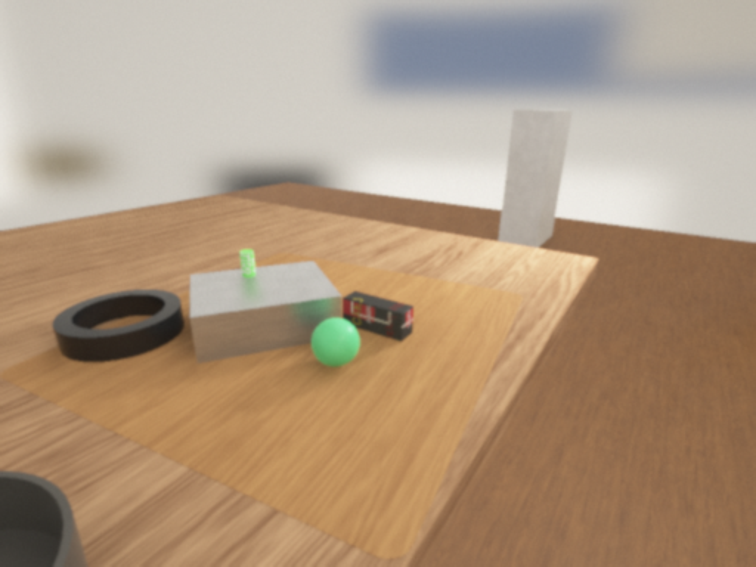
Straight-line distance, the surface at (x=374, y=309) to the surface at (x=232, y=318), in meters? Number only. 0.126
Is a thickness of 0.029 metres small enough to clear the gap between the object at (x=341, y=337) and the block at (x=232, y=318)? nope
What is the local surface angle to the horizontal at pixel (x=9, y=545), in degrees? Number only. 0
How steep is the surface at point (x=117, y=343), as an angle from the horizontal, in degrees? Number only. 89
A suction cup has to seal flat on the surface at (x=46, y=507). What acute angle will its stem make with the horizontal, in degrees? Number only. 1
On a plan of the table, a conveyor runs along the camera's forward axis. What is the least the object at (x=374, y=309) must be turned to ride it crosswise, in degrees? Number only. 32
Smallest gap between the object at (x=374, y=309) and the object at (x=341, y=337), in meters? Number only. 0.041
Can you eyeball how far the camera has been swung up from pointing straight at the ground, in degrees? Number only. 68
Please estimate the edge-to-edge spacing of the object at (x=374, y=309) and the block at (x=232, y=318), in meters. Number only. 0.009
